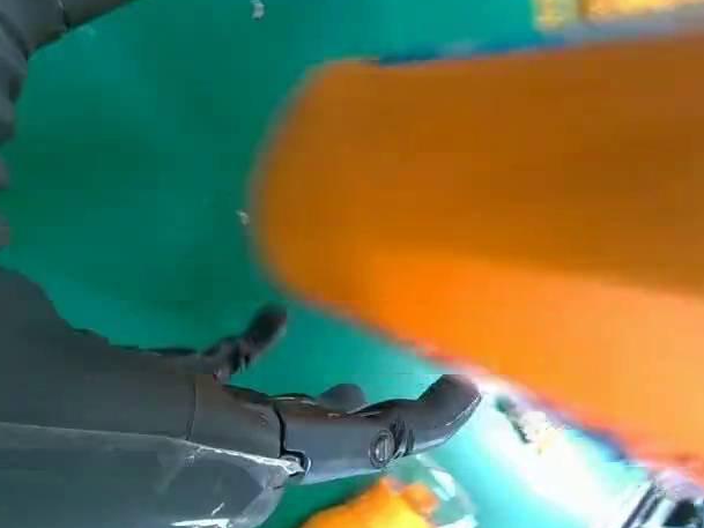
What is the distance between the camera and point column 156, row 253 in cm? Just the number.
19.1
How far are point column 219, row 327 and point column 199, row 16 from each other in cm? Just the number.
12.3
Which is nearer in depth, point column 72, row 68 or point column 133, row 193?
point column 72, row 68
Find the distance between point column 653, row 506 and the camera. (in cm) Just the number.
81.6
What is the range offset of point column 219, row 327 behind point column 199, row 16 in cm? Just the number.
5.2
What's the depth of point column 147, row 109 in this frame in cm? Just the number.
16.9
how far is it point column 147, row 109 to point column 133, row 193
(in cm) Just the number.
3.0
